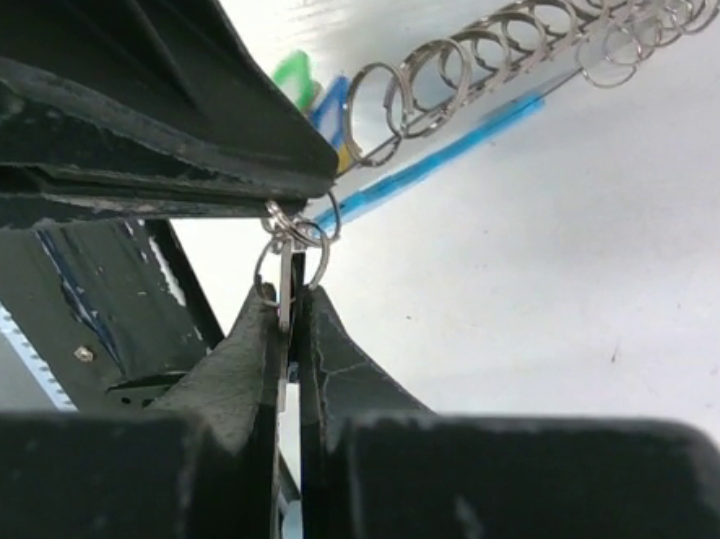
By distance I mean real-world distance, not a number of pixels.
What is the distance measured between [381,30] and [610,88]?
0.09 metres

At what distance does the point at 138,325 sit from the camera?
360 millimetres

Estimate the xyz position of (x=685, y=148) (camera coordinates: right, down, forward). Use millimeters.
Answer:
(134, -51, 271)

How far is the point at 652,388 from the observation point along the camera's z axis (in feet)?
1.18

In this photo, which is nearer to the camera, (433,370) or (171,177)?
(171,177)

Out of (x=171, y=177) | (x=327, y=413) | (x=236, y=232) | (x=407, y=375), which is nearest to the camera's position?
(x=327, y=413)

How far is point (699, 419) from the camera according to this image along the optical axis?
14.59 inches

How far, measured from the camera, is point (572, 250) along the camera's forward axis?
308 mm

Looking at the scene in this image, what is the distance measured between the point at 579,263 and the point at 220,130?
242 mm

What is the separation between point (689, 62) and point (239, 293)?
0.23 meters

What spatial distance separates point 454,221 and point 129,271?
175mm

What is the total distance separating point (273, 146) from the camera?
11.7 cm

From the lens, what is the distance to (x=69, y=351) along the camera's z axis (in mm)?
373

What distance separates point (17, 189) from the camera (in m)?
0.08

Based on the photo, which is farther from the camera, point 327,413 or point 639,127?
point 639,127

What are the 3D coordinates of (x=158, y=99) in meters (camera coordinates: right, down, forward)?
(-0.032, -0.027, 0.097)

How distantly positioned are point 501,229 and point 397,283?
0.195ft

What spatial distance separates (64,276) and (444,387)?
8.76 inches

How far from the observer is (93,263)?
334 mm

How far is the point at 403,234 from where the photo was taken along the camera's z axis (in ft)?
1.01

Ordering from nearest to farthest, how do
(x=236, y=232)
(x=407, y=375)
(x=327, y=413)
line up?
(x=327, y=413), (x=236, y=232), (x=407, y=375)

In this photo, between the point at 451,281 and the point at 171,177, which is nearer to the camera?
the point at 171,177

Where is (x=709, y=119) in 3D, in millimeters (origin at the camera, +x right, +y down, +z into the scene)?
(139, -61, 262)
